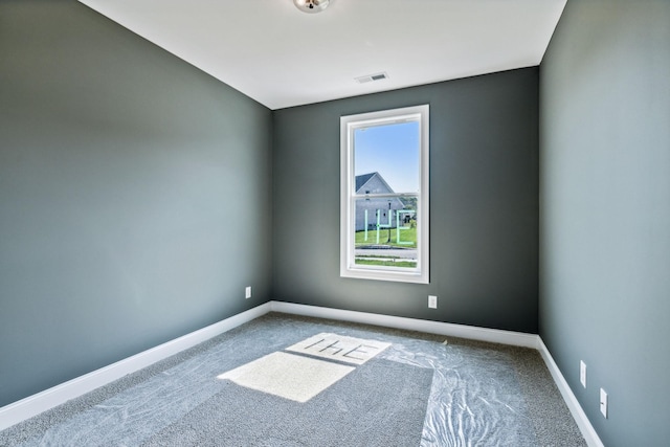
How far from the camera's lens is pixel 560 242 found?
223 centimetres

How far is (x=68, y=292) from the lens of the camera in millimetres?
2035

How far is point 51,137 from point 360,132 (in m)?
2.73

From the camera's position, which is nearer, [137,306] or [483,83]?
[137,306]

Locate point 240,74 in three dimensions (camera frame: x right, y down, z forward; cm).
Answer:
(-93, -145, 310)

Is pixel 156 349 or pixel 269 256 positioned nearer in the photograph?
pixel 156 349

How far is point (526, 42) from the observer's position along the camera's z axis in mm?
2496

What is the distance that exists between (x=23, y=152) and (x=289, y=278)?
106 inches

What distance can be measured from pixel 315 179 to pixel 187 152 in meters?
1.45

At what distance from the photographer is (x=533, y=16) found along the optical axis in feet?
7.20

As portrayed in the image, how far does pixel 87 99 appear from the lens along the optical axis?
214 cm

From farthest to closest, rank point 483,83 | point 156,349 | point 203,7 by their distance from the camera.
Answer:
point 483,83, point 156,349, point 203,7

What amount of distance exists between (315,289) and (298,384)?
5.33ft

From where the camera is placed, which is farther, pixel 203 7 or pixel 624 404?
pixel 203 7

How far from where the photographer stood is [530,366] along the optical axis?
98.3 inches

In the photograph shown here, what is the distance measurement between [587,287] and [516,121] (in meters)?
1.79

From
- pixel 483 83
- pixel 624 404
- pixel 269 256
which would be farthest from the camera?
pixel 269 256

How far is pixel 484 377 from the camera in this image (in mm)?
2346

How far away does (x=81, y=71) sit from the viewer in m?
2.10

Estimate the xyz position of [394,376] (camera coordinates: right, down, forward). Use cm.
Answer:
(44, 114, 237)

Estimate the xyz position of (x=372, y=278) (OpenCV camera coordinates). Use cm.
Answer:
(41, 62, 354)

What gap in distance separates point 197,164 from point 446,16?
238 centimetres

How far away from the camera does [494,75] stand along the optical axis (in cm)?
301
